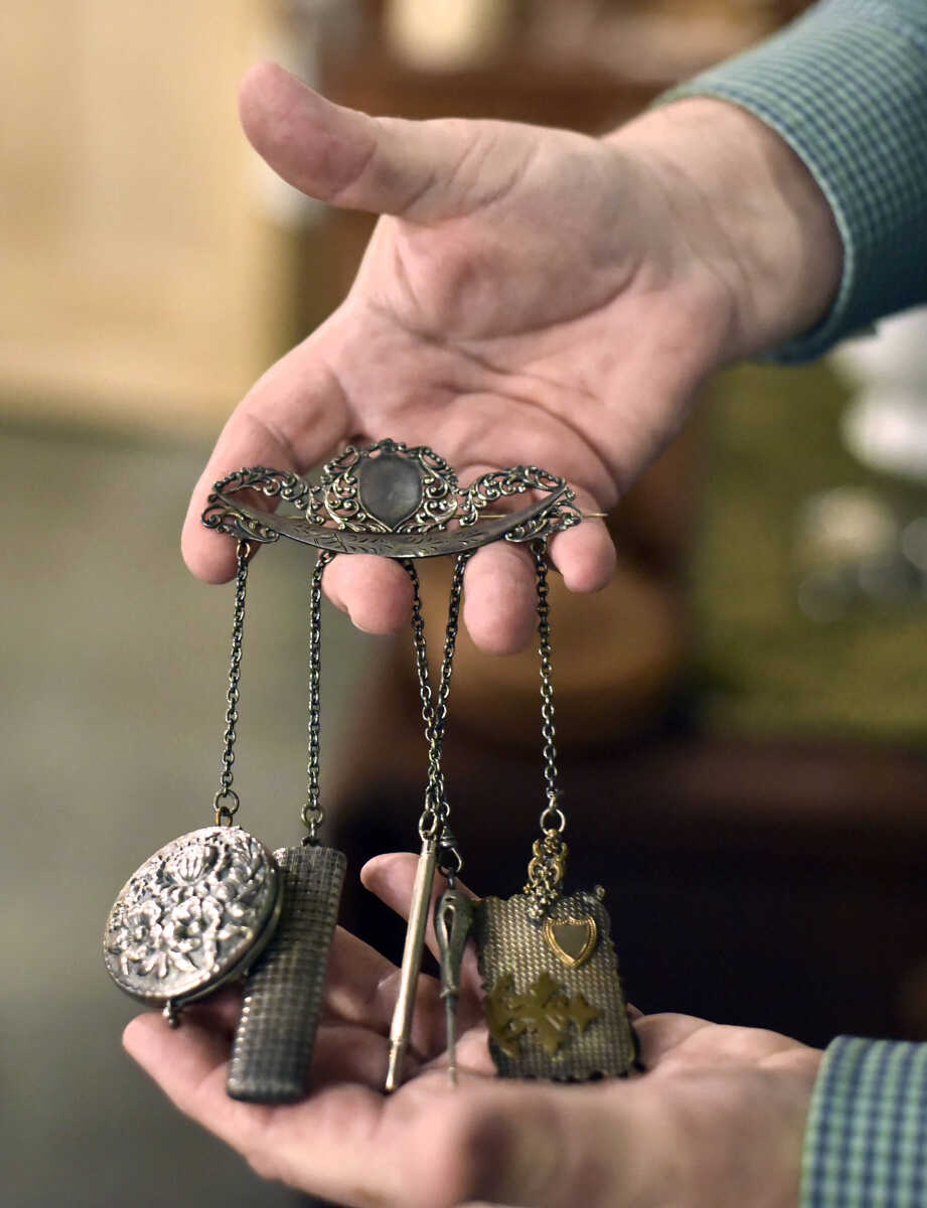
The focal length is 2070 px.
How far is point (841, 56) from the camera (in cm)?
66.6
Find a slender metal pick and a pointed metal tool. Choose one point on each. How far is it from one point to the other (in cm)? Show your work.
Slender metal pick: at (410, 962), depth ≈ 49.9 cm
Pointed metal tool: at (452, 958), depth ≈ 50.4 cm
Difference across the image ≈ 1.0 cm
Depth difference = 50.4 - 49.9 = 0.5 cm
Straight-line distance = sqrt(difference across the image^2 + depth difference^2) = sqrt(1.0^2 + 0.5^2) = 1.1 cm
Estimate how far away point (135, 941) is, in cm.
50.7
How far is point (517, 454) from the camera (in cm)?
59.9
